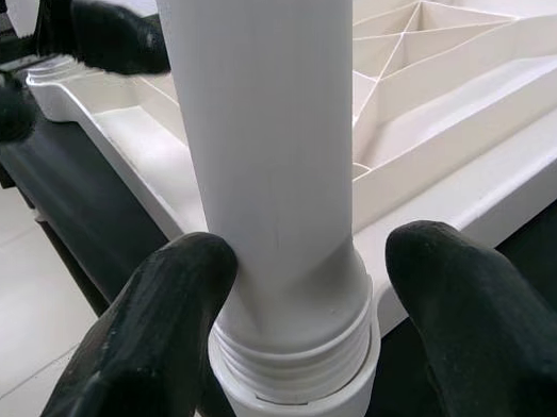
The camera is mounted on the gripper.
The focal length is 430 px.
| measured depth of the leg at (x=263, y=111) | 0.078 m |
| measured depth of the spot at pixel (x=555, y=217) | 0.186 m |
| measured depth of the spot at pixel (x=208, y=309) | 0.079 m |
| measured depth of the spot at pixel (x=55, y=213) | 0.264 m |
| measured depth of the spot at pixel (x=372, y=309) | 0.129 m |
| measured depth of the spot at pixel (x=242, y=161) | 0.083 m |
